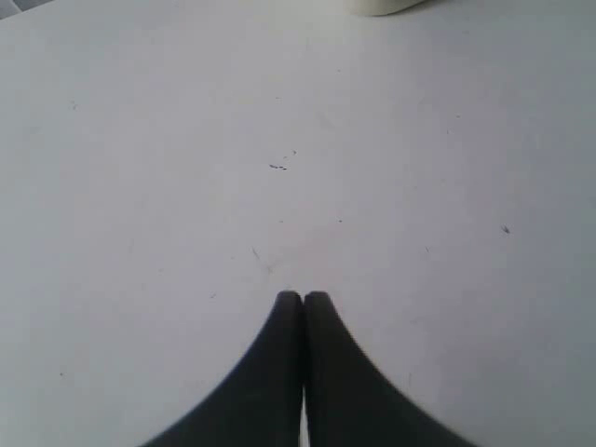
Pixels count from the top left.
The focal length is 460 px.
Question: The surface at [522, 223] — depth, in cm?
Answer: 23.3

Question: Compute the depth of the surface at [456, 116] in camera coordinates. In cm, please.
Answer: 29.8

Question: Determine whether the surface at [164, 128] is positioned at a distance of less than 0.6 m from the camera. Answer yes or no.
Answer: yes

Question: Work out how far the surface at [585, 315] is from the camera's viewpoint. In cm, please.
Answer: 19.6

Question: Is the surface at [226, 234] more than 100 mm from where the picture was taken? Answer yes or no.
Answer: yes

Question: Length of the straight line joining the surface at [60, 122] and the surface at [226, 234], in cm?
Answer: 23.5

